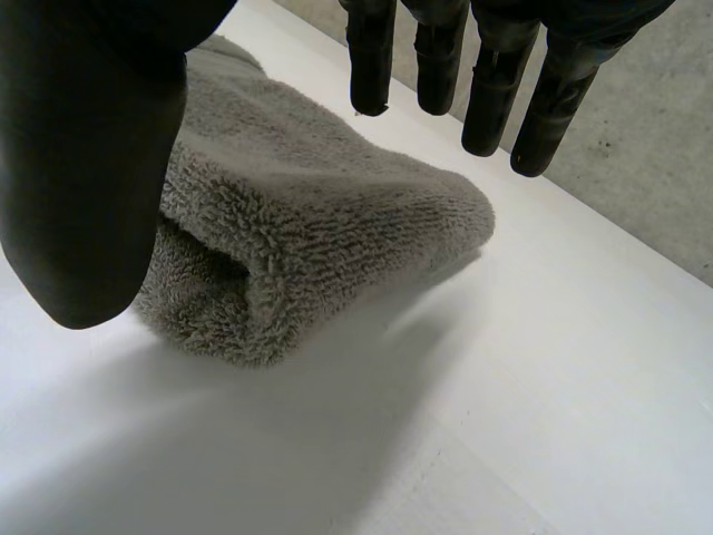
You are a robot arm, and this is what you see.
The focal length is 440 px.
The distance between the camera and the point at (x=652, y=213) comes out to 0.568 m.
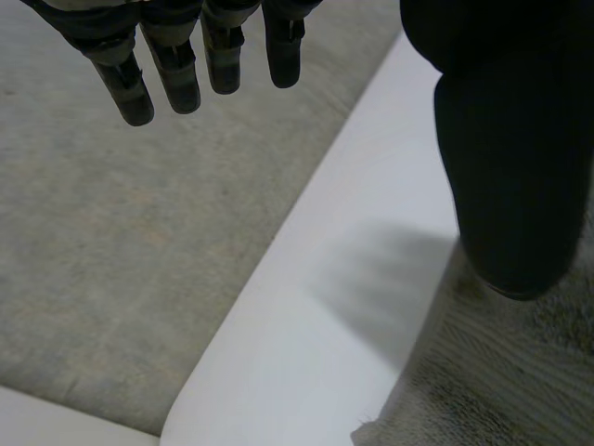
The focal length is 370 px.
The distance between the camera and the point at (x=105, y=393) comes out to 0.509 m.
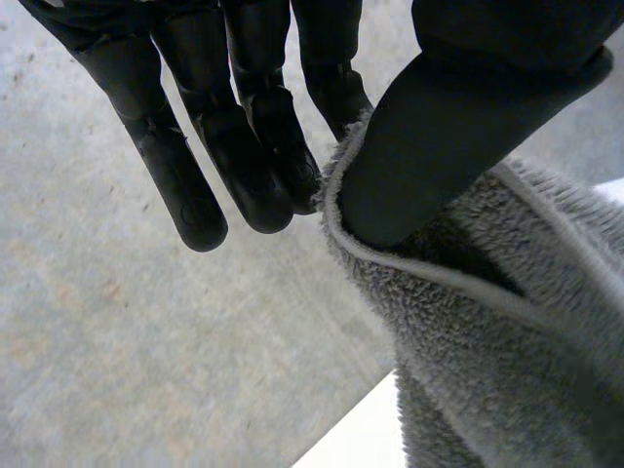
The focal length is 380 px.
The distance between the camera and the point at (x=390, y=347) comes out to 0.708 m.
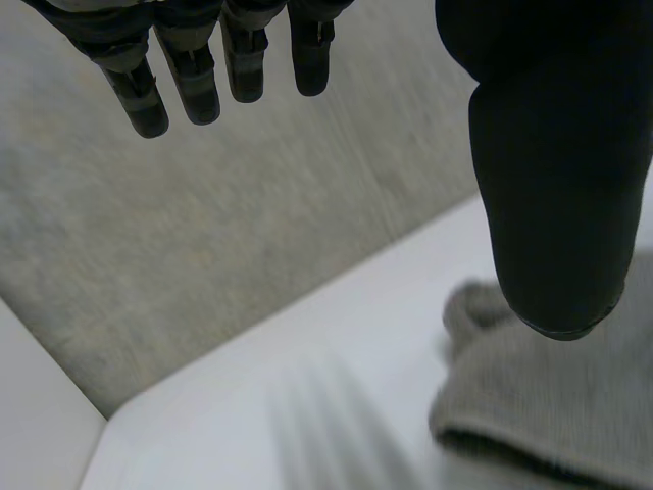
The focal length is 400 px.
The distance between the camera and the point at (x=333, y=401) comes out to 0.419 m.
